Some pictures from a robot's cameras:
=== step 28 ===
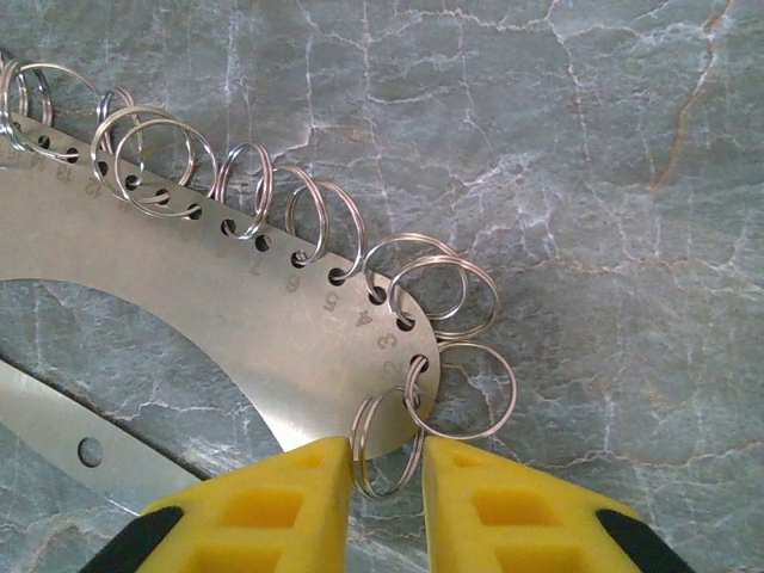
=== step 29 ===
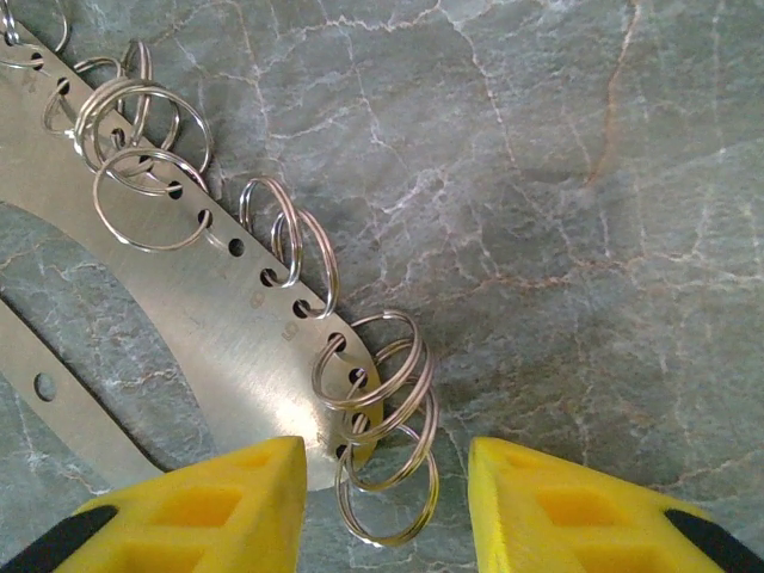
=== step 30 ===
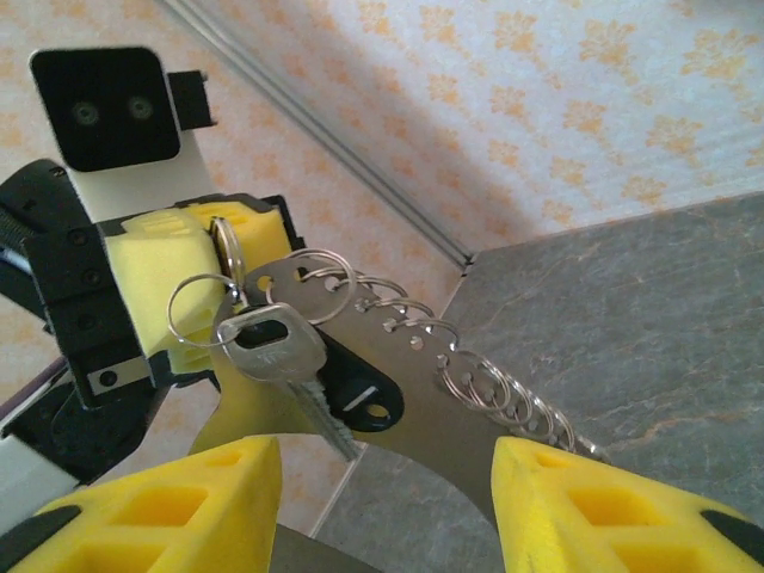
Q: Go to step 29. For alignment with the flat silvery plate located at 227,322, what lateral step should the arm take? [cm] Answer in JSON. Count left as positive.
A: {"left_cm": 3.7}
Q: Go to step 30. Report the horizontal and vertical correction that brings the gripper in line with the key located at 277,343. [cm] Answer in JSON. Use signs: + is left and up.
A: {"left_cm": 2.7, "up_cm": 0.9}
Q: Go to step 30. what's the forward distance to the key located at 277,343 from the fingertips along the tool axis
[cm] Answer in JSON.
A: {"answer_cm": 2.8}
